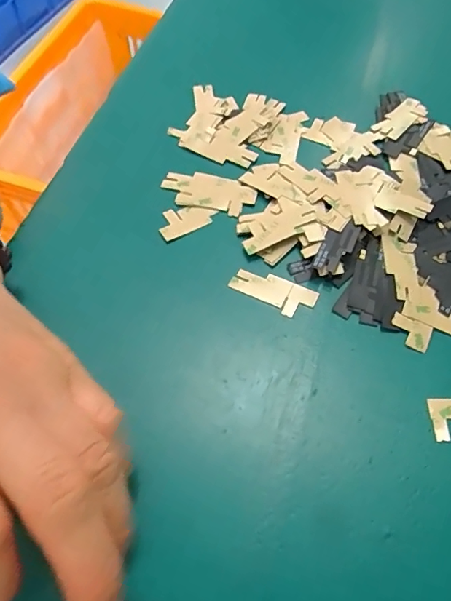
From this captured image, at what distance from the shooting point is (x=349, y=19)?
0.99 metres

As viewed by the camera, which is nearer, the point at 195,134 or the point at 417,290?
the point at 417,290

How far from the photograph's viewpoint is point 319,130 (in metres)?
0.28

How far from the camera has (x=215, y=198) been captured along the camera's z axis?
0.26m

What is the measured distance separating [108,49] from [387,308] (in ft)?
3.16

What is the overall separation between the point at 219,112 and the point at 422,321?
16.9 centimetres

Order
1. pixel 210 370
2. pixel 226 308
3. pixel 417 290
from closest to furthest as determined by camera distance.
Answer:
pixel 417 290 < pixel 226 308 < pixel 210 370

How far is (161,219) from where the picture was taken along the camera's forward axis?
25.4 cm

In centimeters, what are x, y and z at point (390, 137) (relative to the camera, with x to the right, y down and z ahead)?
(9.7, -9.6, 27.6)

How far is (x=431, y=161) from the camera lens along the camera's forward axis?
26.6 centimetres

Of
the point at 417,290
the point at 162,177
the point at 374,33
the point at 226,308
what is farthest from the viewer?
the point at 374,33

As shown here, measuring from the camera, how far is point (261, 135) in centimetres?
27.8

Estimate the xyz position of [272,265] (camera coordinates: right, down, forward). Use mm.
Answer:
(24, -17, 238)

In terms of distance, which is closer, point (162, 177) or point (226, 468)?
point (162, 177)

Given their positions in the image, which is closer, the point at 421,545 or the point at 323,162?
the point at 323,162

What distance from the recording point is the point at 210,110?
291mm

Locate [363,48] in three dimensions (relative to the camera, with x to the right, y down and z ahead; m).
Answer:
(0.305, -0.553, 1.034)

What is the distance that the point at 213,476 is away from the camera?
1.621 ft

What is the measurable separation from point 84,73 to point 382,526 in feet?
3.01

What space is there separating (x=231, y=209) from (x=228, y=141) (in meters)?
0.05

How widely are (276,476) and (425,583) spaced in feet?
0.53

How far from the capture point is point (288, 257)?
0.777ft
